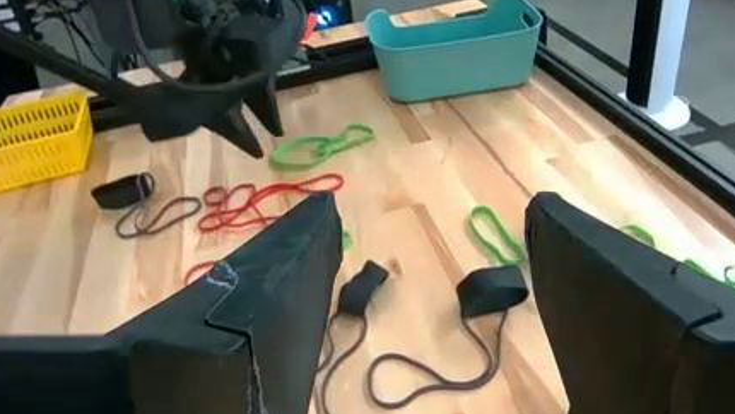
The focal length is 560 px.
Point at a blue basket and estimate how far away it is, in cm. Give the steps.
Pixel: (457, 55)
Edge pixels: (376, 59), (537, 35)
Apparent span = sqrt((537 - 376)**2 + (59 - 35)**2) = 163 px
Physical span ~ 18.4 cm
Distance = focal length * physical span / apparent span = 560 * 18.4 / 163 = 63.2 cm
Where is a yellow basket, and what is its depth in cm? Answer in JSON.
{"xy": [9, 147], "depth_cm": 57.3}
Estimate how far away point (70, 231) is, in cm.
52.5
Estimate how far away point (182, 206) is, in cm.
54.1
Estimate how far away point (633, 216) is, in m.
0.460
